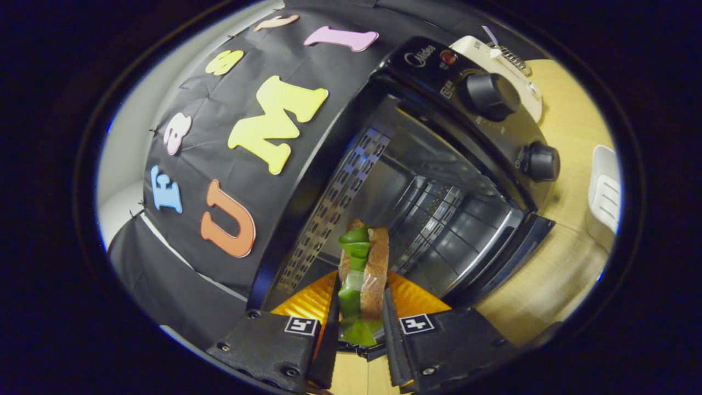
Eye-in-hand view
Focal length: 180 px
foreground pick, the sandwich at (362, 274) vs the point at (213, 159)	The sandwich at (362, 274).
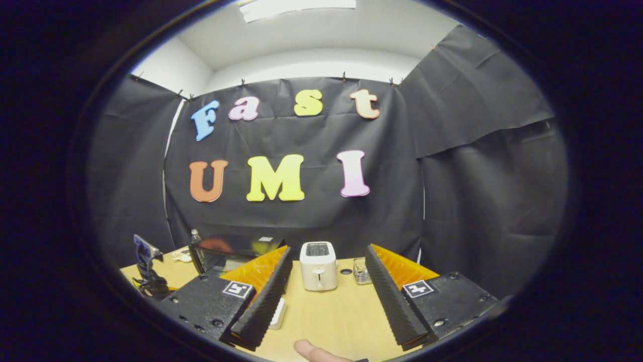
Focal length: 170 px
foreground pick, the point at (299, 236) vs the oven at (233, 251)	The oven at (233, 251).
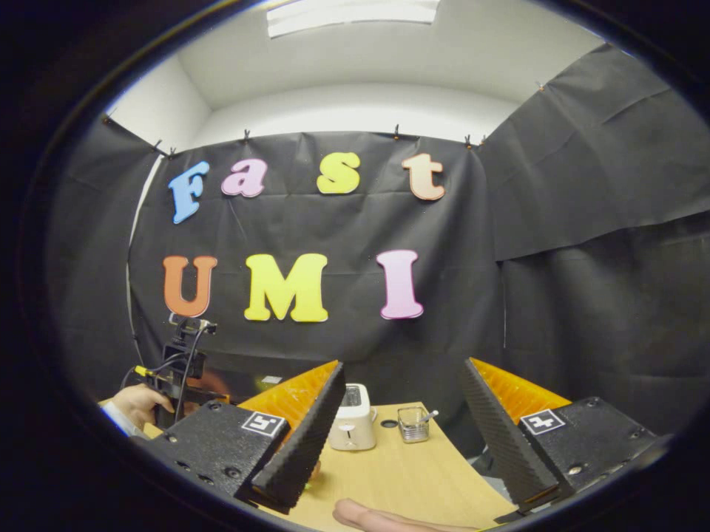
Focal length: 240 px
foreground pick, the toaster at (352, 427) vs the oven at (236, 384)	The toaster.
